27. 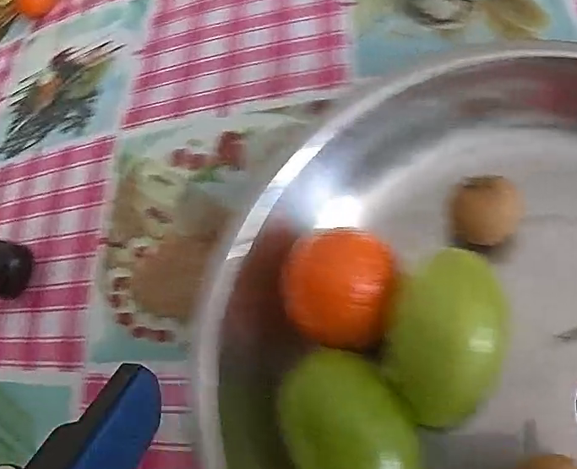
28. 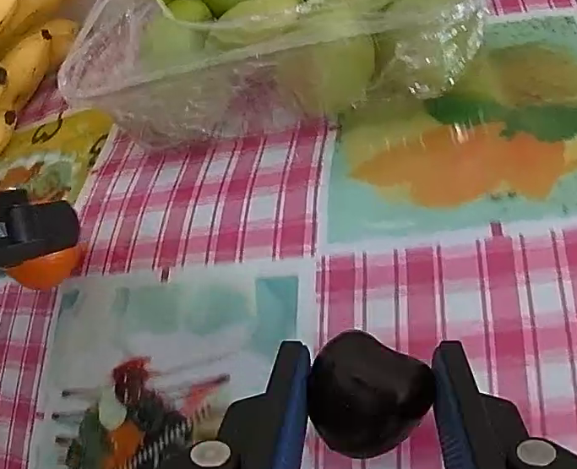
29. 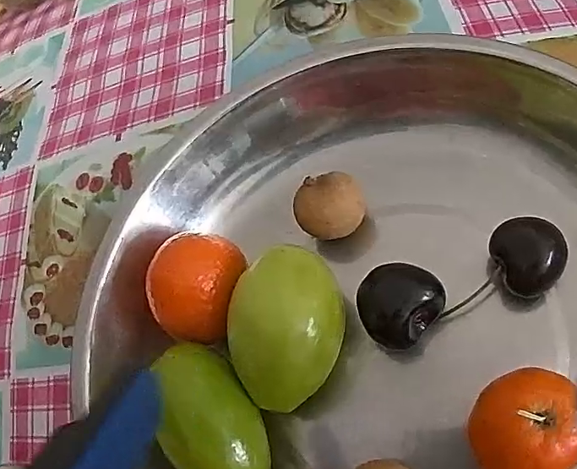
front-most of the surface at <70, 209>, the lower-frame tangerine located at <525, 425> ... The lower-frame tangerine located at <525, 425>.
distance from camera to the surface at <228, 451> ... 15.2 centimetres.
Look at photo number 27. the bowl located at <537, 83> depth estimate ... 17.9 centimetres.
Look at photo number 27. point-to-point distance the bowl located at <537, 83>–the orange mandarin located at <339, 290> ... 11.3 centimetres.
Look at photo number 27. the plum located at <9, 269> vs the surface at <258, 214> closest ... The surface at <258, 214>.
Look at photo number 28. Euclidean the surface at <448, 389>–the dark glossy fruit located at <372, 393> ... 1.8 centimetres.
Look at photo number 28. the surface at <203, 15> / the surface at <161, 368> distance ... 17.2 centimetres.
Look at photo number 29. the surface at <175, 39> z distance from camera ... 28.9 centimetres.
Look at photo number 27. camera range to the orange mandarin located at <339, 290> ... 15.5 centimetres.
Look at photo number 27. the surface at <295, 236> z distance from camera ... 18.6 centimetres.
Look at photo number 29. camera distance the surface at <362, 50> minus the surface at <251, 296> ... 3.4 centimetres.
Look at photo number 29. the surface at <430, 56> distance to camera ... 19.0 centimetres.
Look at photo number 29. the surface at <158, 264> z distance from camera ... 18.1 centimetres.
